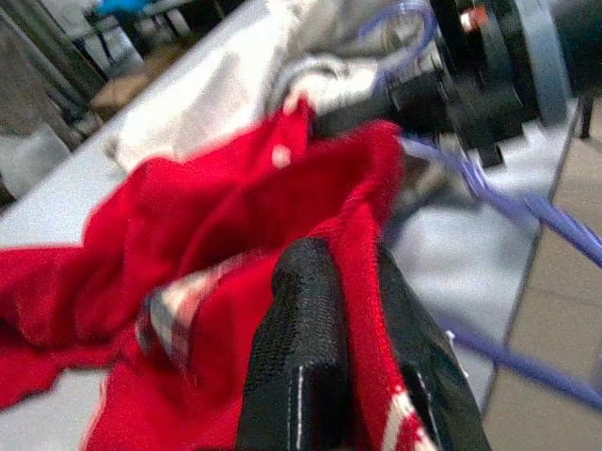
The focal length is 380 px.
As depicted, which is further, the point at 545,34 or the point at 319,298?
the point at 545,34

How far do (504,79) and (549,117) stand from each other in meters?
0.024

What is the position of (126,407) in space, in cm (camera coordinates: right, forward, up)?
(-9.9, 21.3, -10.2)

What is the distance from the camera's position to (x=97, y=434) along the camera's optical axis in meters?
0.211

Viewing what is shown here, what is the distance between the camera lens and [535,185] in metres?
0.248

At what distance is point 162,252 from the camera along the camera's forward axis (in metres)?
0.230

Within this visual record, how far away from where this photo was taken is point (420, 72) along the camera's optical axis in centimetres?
18.8

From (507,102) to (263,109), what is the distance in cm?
20.6

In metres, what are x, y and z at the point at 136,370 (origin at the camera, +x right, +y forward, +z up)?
(-0.098, 0.226, -0.086)

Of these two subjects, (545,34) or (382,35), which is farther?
(382,35)

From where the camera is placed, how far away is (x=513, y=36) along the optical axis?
0.148m

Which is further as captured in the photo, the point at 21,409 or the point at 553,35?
the point at 21,409

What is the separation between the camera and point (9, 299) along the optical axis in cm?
28.0

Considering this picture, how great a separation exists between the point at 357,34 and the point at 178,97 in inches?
7.57

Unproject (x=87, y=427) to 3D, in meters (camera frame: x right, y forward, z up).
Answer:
(-0.145, 0.255, -0.135)

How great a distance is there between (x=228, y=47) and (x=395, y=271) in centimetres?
34.9

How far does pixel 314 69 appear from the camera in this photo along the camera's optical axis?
0.334m

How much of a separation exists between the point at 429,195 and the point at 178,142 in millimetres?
236

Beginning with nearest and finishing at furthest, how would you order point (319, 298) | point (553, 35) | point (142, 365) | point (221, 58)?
point (319, 298) → point (553, 35) → point (142, 365) → point (221, 58)

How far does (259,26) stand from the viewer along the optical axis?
0.358m

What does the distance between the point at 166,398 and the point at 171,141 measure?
25.5 cm

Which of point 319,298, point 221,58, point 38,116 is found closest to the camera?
point 319,298

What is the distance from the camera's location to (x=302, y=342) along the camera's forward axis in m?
0.057
